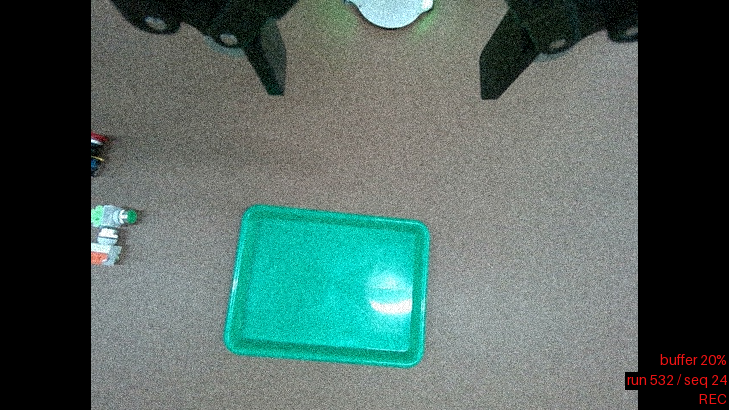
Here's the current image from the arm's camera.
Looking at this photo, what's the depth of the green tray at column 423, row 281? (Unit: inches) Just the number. 23.1
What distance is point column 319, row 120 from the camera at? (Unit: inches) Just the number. 25.9
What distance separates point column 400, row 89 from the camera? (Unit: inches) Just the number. 26.8
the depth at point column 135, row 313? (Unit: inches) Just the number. 22.4
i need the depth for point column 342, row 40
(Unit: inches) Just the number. 27.5
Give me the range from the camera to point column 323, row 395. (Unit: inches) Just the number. 22.0
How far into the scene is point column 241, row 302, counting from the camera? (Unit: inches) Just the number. 22.5
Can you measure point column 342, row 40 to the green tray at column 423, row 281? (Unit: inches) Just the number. 20.3
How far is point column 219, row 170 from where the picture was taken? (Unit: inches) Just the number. 24.7
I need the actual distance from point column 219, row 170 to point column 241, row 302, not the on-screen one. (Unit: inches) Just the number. 9.8
